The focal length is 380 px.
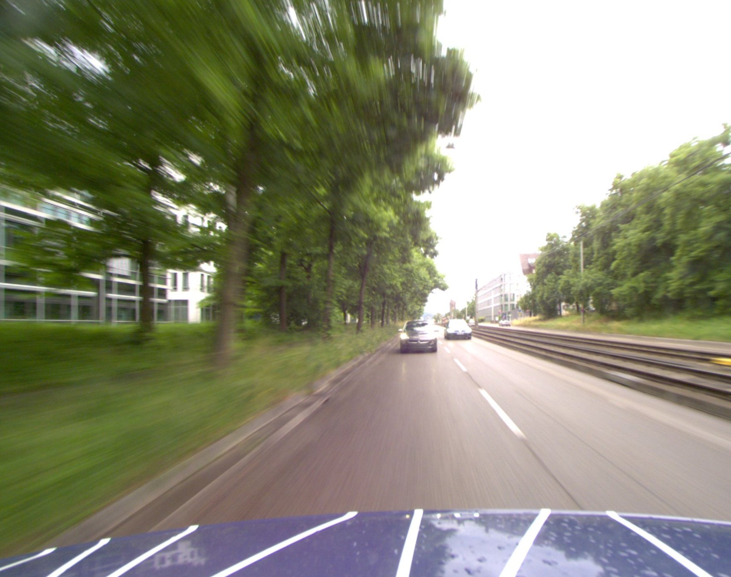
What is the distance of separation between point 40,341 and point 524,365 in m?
16.0

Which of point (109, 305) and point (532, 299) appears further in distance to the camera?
point (532, 299)

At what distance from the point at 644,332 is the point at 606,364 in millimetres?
21318

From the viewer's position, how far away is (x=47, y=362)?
11.5 meters

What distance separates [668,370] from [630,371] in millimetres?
971

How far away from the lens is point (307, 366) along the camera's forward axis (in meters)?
8.34

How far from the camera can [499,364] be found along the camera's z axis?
12195 mm

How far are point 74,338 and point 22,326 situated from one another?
8.45ft

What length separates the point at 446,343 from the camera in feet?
74.0

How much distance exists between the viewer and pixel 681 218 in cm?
2759

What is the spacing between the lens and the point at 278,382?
292 inches

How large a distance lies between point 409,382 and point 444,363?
3.74m

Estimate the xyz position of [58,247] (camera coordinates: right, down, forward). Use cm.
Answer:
(-1109, -141, 1596)

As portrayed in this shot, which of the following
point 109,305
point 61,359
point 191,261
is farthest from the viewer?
point 109,305

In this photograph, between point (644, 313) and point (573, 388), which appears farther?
point (644, 313)

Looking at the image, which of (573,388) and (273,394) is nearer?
(273,394)

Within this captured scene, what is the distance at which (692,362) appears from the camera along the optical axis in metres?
10.6

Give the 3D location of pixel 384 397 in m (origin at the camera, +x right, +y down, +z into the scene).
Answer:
(0.46, 2.33, 7.82)

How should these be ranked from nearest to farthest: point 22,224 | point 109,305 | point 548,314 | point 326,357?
point 326,357, point 22,224, point 109,305, point 548,314

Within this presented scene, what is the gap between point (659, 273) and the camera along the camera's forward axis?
3044 cm

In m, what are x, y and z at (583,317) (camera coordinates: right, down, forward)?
(26.24, 3.39, 41.23)

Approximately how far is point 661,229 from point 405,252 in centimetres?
2930

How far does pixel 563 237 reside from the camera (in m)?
59.5
